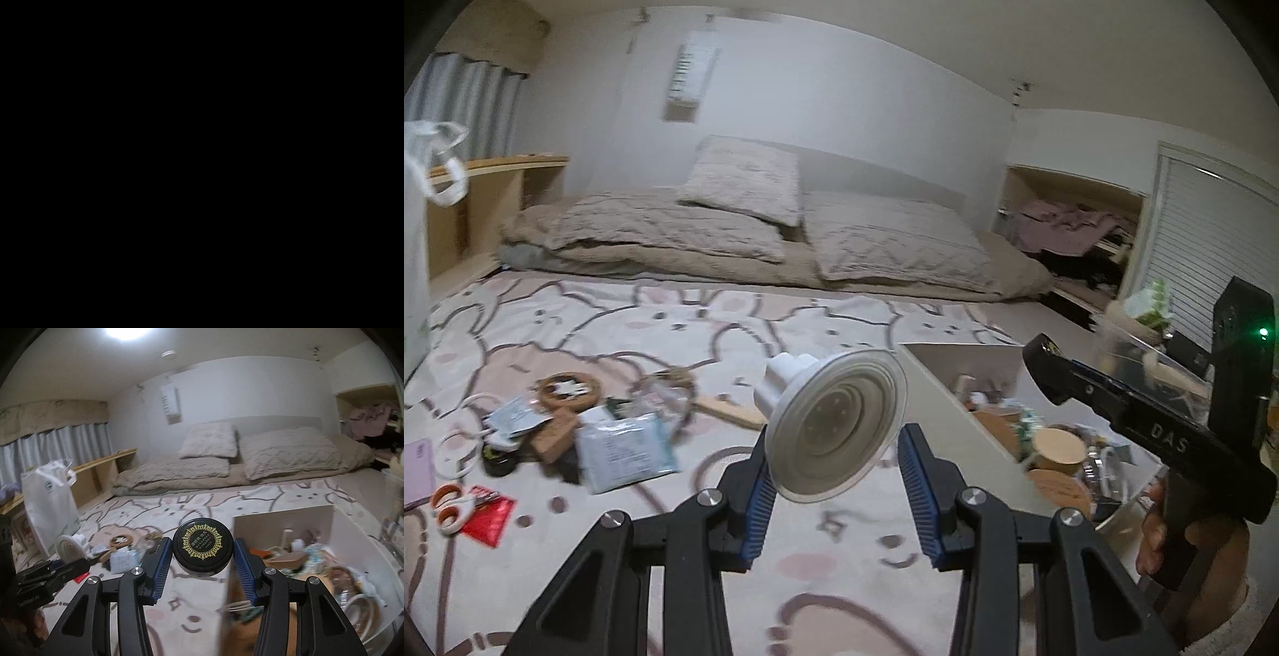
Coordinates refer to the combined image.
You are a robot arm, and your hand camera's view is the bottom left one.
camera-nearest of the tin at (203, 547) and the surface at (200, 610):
The tin at (203, 547)
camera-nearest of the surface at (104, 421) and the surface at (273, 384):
The surface at (273, 384)
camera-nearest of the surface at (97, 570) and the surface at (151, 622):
The surface at (151, 622)
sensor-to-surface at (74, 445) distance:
35.2 inches
